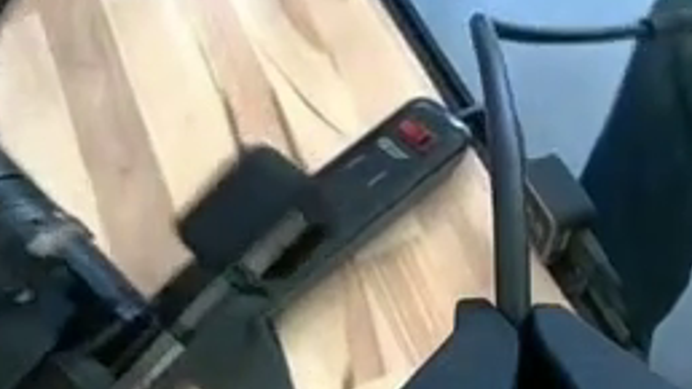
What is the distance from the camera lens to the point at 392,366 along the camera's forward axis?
1.614ft

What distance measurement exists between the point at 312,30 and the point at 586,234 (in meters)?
0.286

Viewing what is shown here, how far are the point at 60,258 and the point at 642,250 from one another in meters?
0.763

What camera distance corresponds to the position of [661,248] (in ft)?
2.985

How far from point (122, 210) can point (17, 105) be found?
139 mm

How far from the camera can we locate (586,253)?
474mm

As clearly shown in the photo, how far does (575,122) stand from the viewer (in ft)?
5.231

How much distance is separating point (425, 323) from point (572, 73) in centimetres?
126.7

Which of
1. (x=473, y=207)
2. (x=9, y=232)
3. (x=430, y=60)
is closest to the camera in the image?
(x=9, y=232)

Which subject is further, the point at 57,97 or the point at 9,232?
the point at 57,97

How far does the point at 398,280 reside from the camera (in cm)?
52.5

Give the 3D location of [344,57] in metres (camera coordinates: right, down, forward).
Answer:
(0.001, -0.100, 0.643)

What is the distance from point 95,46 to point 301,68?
6.51 inches

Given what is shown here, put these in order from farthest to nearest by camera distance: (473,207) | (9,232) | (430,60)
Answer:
(430,60)
(473,207)
(9,232)

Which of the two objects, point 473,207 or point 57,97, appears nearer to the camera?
point 473,207

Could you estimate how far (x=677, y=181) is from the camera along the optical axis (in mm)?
843

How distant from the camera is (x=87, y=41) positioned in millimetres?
692

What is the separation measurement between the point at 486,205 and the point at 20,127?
1.114ft

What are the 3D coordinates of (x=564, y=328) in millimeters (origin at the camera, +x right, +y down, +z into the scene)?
(24, 15, 94)

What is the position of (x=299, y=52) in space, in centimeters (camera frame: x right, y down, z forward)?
(-3.2, -10.5, 65.3)

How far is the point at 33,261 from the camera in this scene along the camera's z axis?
0.266m

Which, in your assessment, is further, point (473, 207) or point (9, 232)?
point (473, 207)

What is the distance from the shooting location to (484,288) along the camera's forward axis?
20.15 inches
